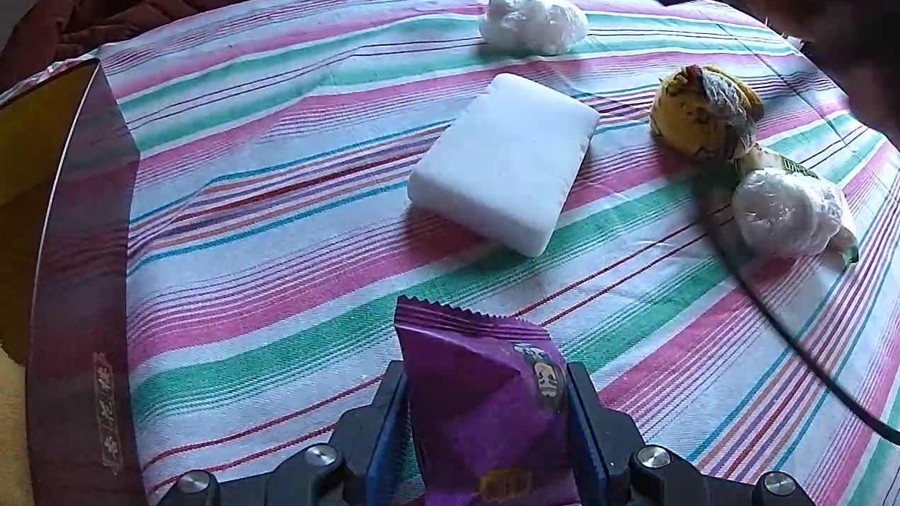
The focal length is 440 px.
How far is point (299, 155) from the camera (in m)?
0.175
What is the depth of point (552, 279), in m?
0.162
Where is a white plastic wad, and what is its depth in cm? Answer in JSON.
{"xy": [534, 20], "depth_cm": 24.3}
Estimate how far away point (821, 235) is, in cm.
17.7
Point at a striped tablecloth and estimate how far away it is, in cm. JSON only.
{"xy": [240, 203], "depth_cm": 15.4}
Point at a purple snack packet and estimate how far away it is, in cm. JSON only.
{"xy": [488, 422], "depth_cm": 9.9}
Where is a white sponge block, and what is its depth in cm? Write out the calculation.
Position in the image: (505, 160)
Opposite edges: (443, 131), (572, 186)
Size in pixels = √((572 − 443)² + (186 − 131)²) = 140 px
True size ≈ 5.7 cm
Depth = focal length × true size / size in pixels = 440 × 5.7 / 140 = 17.9 cm
